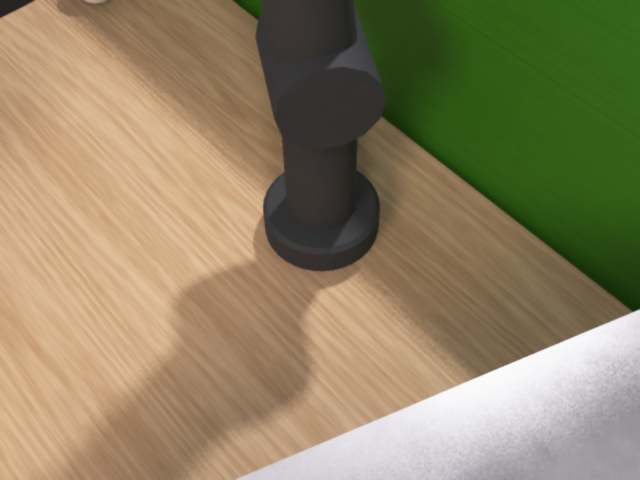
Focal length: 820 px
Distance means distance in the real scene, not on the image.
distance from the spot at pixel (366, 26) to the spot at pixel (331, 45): 26 cm
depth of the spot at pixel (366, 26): 80 cm
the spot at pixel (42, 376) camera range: 69 cm
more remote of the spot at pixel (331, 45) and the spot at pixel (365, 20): The spot at pixel (365, 20)
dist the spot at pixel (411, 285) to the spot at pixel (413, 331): 5 cm
